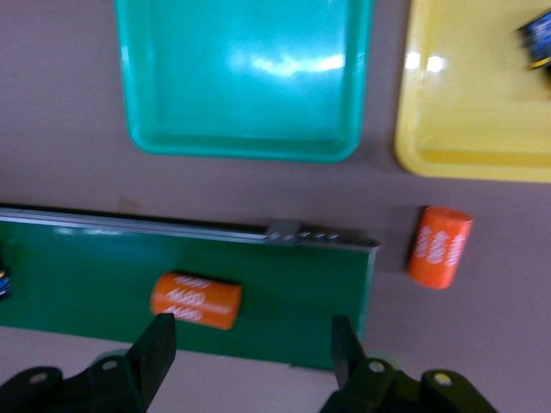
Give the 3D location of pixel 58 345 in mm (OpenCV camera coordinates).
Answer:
(-345, 217, 520)

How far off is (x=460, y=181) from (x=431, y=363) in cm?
24.8

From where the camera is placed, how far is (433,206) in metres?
0.374

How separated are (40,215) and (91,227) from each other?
7.1 centimetres

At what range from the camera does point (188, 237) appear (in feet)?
1.142

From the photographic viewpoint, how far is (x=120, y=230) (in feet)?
1.173

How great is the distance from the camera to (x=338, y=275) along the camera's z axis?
34.1 centimetres

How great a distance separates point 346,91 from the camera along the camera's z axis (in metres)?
0.341

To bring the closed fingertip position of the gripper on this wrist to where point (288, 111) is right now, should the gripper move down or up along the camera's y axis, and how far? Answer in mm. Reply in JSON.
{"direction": "up", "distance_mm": 165}

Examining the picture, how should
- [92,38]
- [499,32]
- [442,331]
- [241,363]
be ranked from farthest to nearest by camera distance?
[241,363]
[442,331]
[92,38]
[499,32]

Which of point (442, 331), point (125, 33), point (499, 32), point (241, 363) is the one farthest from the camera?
point (241, 363)

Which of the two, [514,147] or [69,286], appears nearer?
[514,147]

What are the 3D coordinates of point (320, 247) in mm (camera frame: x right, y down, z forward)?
(43, 39, 333)

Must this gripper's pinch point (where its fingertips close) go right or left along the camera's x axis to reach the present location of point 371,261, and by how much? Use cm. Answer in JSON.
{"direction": "right", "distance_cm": 10.5}

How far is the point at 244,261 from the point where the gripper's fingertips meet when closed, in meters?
0.186

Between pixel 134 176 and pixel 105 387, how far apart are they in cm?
35.1

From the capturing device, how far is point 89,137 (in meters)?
0.405

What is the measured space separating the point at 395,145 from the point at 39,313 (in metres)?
0.468

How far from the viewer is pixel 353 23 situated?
0.318 m

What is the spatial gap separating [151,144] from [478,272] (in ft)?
1.334

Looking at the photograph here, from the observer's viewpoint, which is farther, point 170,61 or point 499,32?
point 170,61

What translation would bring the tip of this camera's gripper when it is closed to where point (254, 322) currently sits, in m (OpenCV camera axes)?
(-0.015, 0.068, 0.207)

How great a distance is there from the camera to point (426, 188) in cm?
37.0

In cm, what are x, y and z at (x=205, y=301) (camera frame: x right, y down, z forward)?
(-7.5, 9.7, 34.4)

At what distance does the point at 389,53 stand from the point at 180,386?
537mm

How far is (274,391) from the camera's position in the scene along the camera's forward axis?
49.0 cm

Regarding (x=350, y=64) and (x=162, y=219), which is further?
(x=162, y=219)
